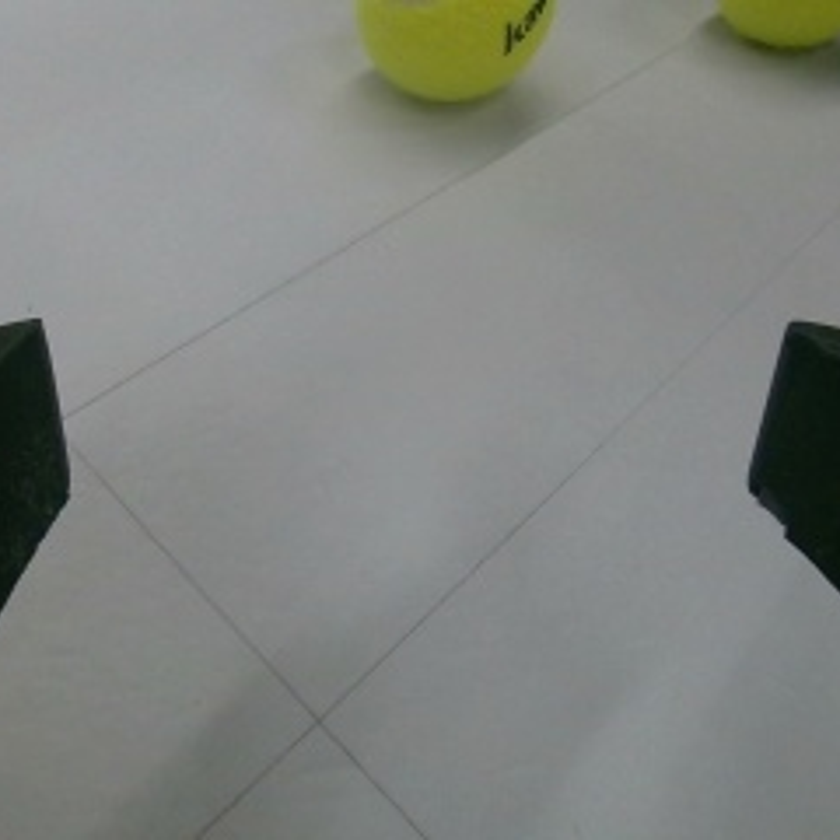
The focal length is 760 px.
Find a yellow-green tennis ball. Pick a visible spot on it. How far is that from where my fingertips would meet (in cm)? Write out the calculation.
Where the fingertips would meet: at (393, 387), depth ≈ 10.8 cm
Yellow-green tennis ball: at (449, 47), depth ≈ 23.4 cm
Forward = object depth − fingertip depth = 23.4 − 10.8 = 12.6 cm
Right of the fingertips ≈ 2.3 cm
Down from the fingertips ≈ -11.1 cm
Total distance = √(forward² + right² + down²) = √(12.6² + 2.3² + (-11.1)²) = 16.9 cm
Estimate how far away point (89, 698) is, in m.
0.137
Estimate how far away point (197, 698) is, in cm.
13.8
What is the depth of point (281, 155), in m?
0.246
